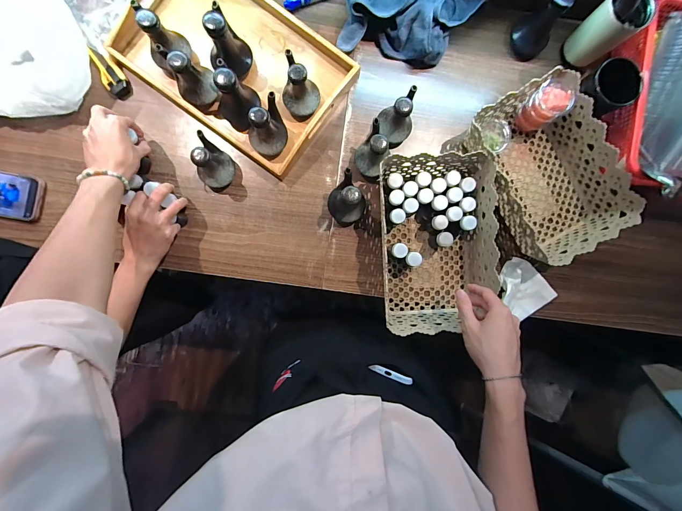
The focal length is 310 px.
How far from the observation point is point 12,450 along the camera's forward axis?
0.642ft

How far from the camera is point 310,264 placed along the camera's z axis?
59.1 centimetres

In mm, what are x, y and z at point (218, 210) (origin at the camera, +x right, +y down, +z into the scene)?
(-230, -85, 586)

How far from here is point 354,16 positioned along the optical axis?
55.4cm

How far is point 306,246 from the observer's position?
592mm

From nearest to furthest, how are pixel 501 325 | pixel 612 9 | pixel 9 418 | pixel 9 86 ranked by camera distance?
pixel 9 418, pixel 501 325, pixel 612 9, pixel 9 86

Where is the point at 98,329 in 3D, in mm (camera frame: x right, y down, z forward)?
(-237, 72, 303)

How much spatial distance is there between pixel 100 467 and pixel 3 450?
0.058 m

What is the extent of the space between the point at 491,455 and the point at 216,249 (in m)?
0.533

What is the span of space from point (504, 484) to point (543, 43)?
722 millimetres

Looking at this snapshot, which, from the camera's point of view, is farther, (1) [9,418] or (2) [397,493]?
(2) [397,493]

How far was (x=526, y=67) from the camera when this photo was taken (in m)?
0.606

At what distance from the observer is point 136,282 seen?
1.644 ft

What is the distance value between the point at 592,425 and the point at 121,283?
163.5cm

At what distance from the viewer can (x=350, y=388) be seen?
0.401 metres

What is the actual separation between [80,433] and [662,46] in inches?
34.90

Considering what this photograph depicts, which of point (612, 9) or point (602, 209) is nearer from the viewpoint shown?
point (612, 9)

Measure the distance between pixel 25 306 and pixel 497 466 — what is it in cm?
52.6

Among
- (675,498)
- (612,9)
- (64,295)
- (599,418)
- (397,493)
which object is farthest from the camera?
(599,418)

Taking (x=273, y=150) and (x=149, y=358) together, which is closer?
(x=273, y=150)

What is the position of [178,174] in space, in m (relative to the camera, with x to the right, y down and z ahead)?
(-0.307, -0.153, 0.588)

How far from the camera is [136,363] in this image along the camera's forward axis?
4.449 ft

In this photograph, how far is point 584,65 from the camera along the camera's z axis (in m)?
0.592
